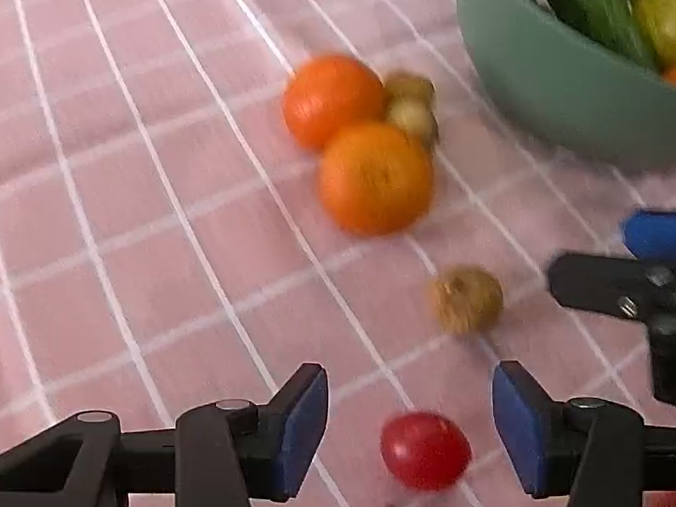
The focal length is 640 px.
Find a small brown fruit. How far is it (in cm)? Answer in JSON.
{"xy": [465, 293], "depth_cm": 22.3}
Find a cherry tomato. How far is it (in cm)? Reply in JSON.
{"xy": [423, 447], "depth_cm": 19.0}
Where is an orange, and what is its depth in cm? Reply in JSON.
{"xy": [375, 182], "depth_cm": 23.0}
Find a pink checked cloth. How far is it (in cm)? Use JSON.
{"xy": [21, 185], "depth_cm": 23.4}
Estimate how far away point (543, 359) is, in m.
0.237
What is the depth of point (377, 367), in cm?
22.3
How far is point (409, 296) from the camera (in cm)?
24.2
